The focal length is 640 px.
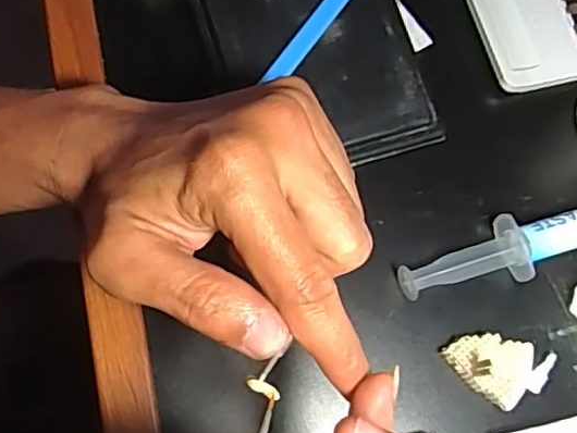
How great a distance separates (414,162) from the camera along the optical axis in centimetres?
31.9

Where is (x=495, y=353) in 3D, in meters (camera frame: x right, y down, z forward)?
(0.088, 0.060, 0.289)

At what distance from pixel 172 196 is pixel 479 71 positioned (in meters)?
0.200

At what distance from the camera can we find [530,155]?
1.093 ft

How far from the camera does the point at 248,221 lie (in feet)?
0.633

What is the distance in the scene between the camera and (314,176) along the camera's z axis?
0.698 ft

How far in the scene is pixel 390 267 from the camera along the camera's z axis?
0.304 metres

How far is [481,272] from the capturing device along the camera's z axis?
0.299 metres

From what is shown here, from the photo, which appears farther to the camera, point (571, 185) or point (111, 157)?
point (571, 185)

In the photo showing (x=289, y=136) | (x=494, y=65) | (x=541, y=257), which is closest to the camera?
(x=289, y=136)

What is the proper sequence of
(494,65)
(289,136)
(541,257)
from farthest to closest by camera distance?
1. (494,65)
2. (541,257)
3. (289,136)

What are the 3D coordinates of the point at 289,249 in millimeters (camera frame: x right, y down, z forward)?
(-1, 10, 195)

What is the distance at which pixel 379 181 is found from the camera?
315 millimetres

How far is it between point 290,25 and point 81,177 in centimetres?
13.0

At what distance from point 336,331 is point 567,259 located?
15.6cm

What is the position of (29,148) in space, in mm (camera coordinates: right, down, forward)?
(-104, -27, 246)

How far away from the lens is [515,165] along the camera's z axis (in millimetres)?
330

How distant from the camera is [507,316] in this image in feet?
1.003

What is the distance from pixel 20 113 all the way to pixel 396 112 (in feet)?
0.553

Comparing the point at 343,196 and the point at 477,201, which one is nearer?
the point at 343,196

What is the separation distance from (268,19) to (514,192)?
14.4cm

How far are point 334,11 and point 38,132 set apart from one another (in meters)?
0.151
